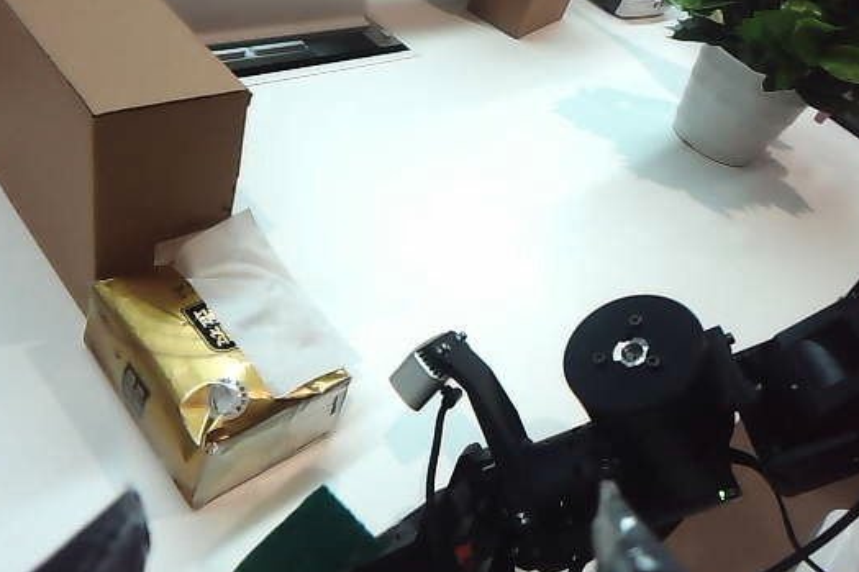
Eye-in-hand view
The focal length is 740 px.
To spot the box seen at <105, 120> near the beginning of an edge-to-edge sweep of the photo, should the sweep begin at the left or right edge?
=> Left
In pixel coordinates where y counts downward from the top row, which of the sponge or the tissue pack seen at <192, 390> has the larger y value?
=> The sponge
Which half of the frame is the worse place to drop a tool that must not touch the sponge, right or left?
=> Left
